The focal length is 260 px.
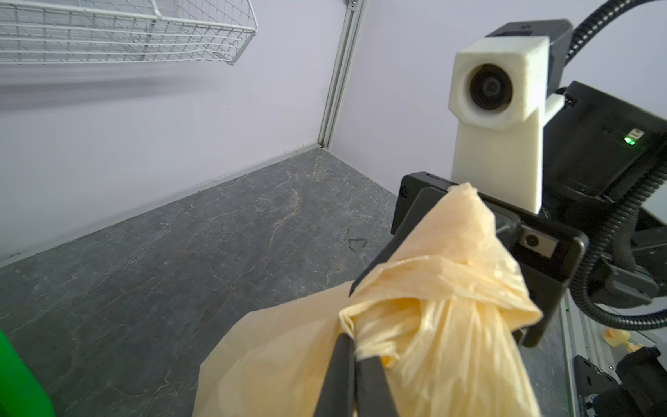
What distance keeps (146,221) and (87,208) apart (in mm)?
75

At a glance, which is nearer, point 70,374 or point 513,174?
point 513,174

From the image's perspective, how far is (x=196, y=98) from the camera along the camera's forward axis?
476 mm

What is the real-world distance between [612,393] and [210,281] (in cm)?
60.2

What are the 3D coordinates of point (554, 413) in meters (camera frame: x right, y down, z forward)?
(0.329, 0.283, 0.382)

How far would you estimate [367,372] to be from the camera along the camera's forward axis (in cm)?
7.4

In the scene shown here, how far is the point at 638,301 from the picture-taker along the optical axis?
0.17 metres

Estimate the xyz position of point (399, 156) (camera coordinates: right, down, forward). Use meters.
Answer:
(0.193, -0.141, 0.746)

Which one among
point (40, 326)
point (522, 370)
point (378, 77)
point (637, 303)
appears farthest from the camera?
point (378, 77)

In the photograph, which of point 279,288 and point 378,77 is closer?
point 279,288

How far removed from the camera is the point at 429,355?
7.5 centimetres

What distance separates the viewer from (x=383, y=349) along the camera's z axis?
3.07 inches

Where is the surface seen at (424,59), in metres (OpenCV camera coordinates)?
(0.225, -0.341, 0.620)

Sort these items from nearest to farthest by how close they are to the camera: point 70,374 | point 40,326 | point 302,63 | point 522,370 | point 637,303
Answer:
point 522,370 < point 637,303 < point 70,374 < point 40,326 < point 302,63

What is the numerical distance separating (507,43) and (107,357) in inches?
17.36

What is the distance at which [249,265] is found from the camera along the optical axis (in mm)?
441

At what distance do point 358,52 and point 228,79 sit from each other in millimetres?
376

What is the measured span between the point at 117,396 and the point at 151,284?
4.93 inches

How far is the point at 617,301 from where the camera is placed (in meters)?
0.18

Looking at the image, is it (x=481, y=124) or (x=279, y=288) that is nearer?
(x=481, y=124)

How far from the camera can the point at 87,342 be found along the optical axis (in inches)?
12.62

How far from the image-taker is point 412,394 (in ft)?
0.24

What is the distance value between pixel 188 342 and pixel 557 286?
37.9cm
